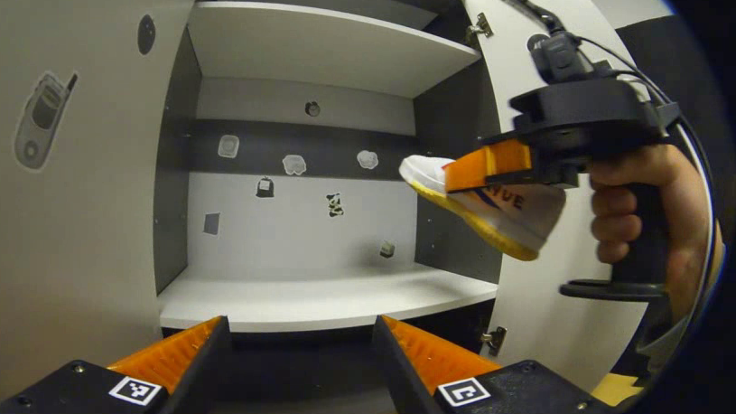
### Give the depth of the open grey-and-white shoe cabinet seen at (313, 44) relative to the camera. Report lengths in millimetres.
I'd estimate 405 millimetres.

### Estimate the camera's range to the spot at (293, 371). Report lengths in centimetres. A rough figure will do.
40 centimetres from the camera.

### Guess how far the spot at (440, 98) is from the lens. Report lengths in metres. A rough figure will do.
0.56 metres from the camera.

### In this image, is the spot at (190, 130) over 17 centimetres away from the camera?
Yes

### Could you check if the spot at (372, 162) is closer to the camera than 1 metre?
Yes

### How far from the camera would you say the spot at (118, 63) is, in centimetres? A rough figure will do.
11 centimetres.

